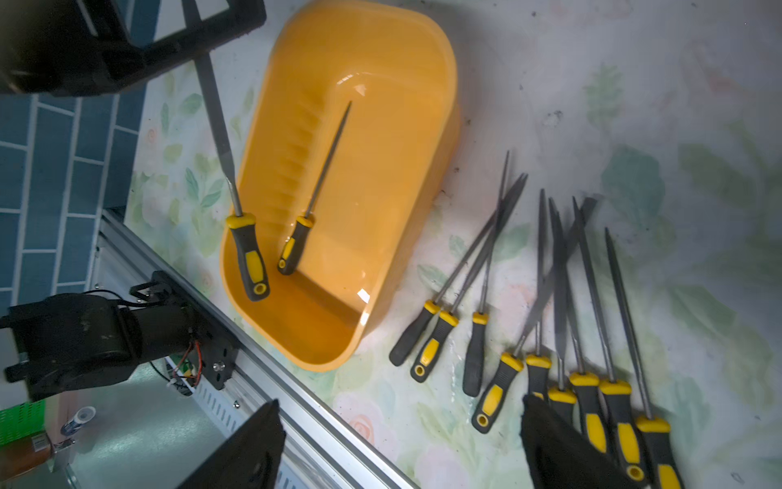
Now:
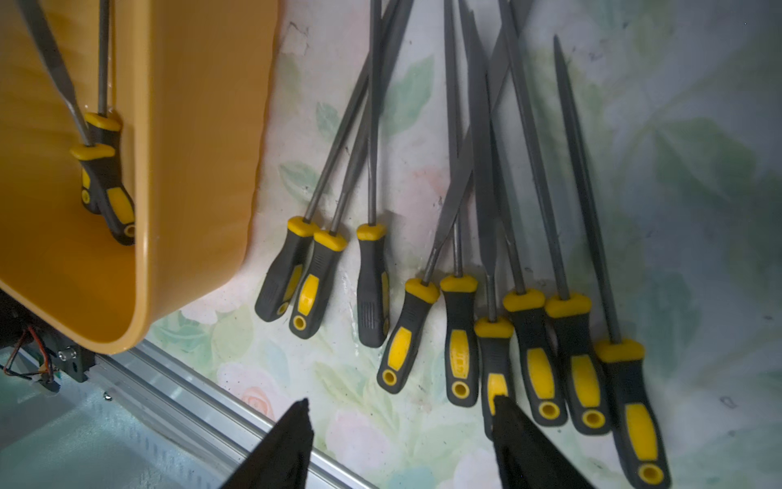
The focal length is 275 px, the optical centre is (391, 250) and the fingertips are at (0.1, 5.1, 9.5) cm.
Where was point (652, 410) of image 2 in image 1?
[678, 472]
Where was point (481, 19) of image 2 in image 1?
[562, 211]
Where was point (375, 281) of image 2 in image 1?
[480, 350]
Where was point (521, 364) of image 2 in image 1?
[581, 424]
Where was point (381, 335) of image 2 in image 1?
[478, 388]
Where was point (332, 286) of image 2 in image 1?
[442, 348]
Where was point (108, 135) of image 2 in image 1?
[305, 229]
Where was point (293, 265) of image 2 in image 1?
[421, 330]
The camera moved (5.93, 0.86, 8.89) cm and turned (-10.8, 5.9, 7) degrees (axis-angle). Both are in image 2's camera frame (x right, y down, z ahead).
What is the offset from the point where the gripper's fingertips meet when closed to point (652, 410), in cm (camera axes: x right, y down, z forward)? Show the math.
Same point in image 1: (678, 472)
Lens distortion: small, but non-square pixels can throw off triangulation
Depth by eye ≈ 11.2 cm
Right of the camera ≈ 10.7 cm
Down from the camera ≈ 6.1 cm
From the fingertips = (right, down, depth) - fingertips = (10.7, 6.1, 11.2) - (0.1, 5.1, 9.5) = (10.6, 1.0, 1.7) cm
Between the fingers? no
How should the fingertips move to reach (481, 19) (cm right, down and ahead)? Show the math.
Same point in image 1: (562, 211)
Lens distortion: small, but non-square pixels can throw off triangulation
Depth by eye ≈ 11.0 cm
Right of the camera ≈ 3.6 cm
Down from the camera ≈ -8.6 cm
From the fingertips = (right, down, depth) - fingertips = (3.6, -8.6, 11.0) - (0.1, 5.1, 9.5) = (3.5, -13.7, 1.5) cm
Between the fingers? no
